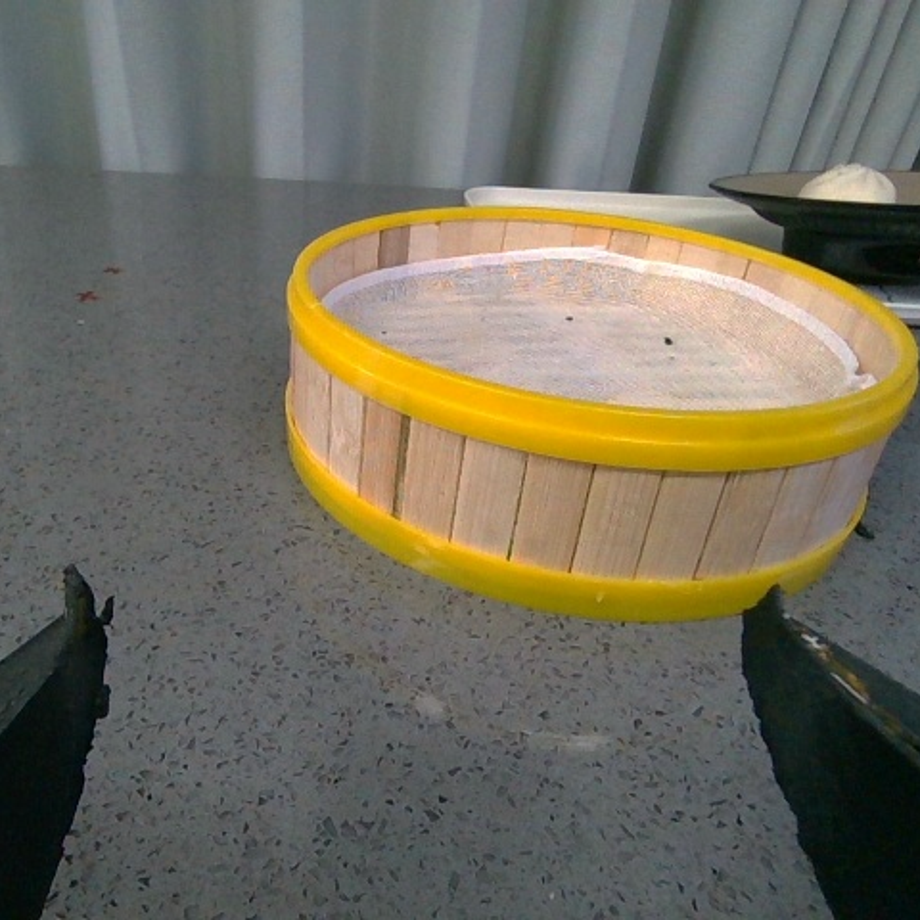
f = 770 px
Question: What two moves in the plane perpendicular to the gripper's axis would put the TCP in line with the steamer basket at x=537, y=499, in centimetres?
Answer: Move 4.2 cm right and 3.9 cm down.

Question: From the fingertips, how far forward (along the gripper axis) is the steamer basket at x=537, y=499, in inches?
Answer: 3.8 in.

